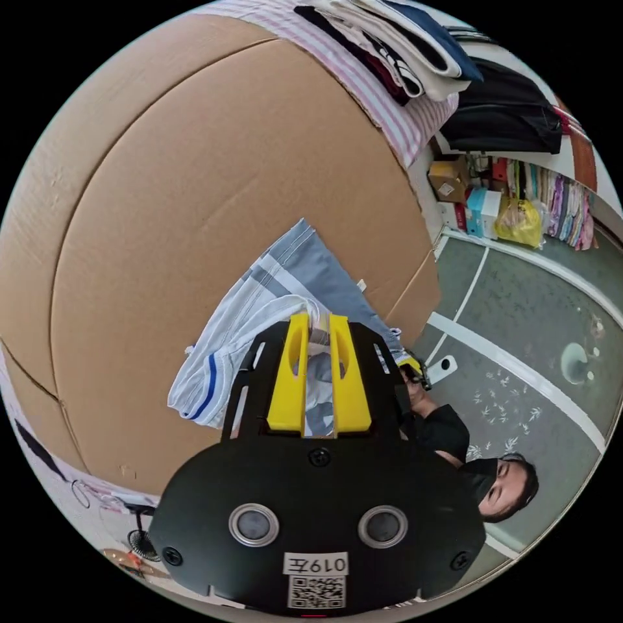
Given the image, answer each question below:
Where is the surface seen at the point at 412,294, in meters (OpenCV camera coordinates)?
(0.282, -0.062, 0.474)

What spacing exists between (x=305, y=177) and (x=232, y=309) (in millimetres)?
216

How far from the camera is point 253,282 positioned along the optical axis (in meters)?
0.233

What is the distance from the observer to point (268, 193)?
0.208m

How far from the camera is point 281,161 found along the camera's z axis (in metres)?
0.195

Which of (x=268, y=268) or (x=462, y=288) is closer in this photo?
(x=268, y=268)

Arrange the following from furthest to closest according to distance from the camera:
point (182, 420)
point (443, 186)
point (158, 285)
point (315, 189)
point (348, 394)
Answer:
1. point (443, 186)
2. point (182, 420)
3. point (315, 189)
4. point (158, 285)
5. point (348, 394)

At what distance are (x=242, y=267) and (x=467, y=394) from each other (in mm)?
1647

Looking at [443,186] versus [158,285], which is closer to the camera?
[158,285]

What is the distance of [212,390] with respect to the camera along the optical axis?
0.801 feet

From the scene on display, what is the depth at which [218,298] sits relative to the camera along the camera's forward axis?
23.6cm

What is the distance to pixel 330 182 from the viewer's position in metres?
0.240

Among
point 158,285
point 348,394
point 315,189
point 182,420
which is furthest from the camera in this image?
point 182,420

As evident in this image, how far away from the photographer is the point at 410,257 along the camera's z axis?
40.6 centimetres

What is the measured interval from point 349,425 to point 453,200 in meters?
2.246

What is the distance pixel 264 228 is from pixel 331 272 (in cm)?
12.2

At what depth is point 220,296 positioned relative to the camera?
0.775ft

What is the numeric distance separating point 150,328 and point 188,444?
320 mm

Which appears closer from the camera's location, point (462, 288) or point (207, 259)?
point (207, 259)

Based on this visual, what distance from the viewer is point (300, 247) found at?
9.61 inches

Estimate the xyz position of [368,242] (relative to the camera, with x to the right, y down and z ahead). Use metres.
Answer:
(0.104, -0.140, 0.322)

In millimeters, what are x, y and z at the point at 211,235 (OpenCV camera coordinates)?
(-129, -102, 198)

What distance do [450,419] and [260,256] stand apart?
0.906m
